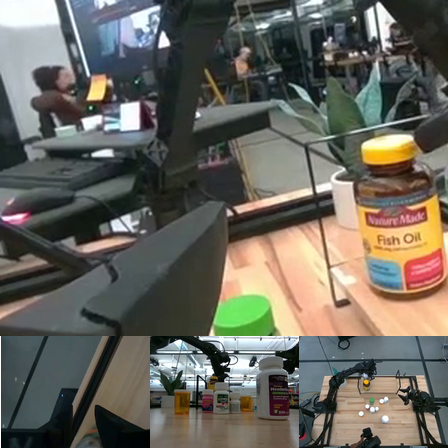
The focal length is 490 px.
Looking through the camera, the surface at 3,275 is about 82.2 cm away.
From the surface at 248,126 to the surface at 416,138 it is 85.7 cm.
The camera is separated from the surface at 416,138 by 37.3 cm.
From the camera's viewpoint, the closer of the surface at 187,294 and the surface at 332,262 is the surface at 187,294.
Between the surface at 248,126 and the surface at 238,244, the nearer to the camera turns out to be the surface at 238,244.
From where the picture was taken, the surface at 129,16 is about 129.5 cm away.
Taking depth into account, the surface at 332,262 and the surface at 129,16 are 92.9 cm apart.
